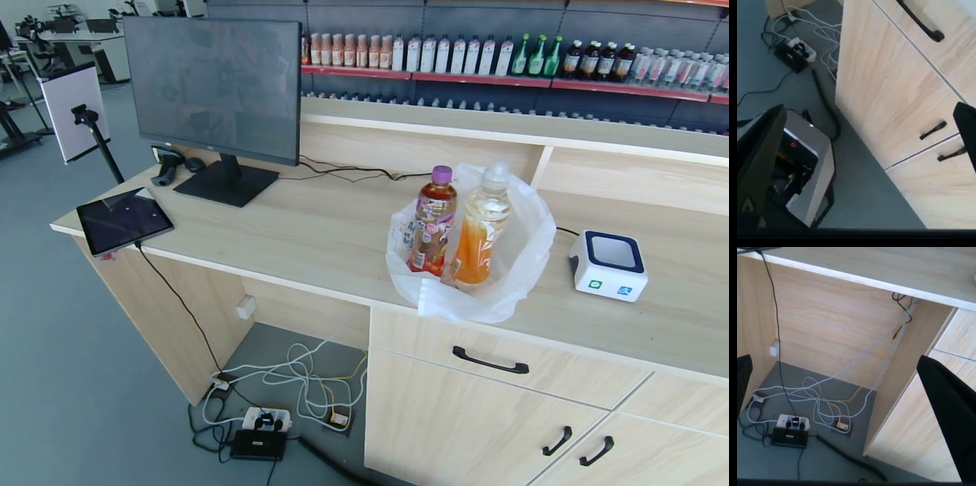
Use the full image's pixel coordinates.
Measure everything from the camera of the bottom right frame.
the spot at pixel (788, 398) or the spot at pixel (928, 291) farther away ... spot at pixel (788, 398)
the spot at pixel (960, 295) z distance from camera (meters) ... 0.568
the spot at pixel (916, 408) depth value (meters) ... 0.845
